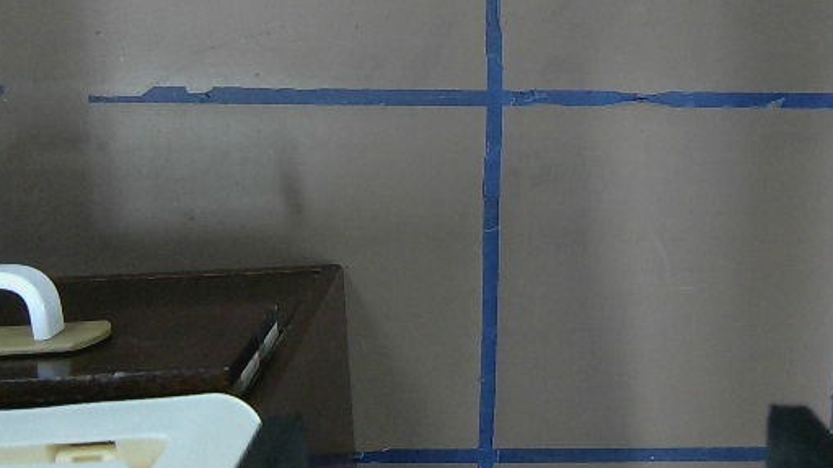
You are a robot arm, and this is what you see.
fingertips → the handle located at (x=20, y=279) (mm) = 302
